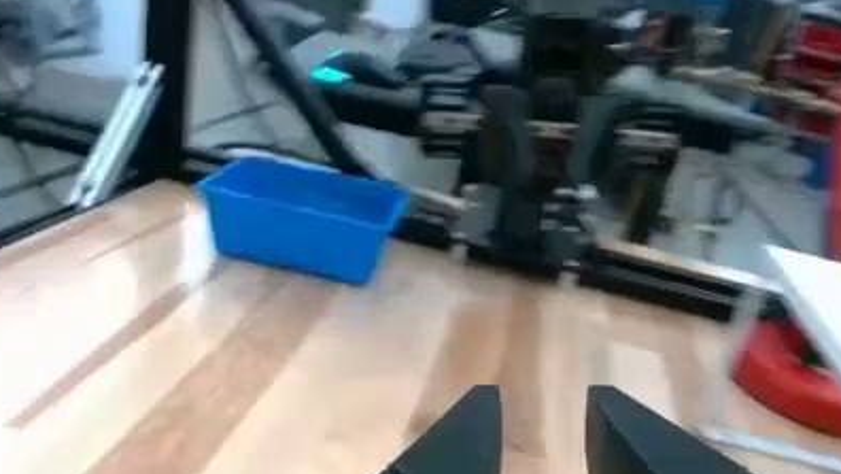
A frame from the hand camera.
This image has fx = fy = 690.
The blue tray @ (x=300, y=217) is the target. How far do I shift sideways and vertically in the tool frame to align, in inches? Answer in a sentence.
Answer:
It's 6 in left and 3 in down in the gripper's frame.
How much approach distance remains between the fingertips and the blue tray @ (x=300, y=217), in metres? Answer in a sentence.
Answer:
The remaining forward travel before the fingers are even with the blue tray @ (x=300, y=217) is 0.42 m.
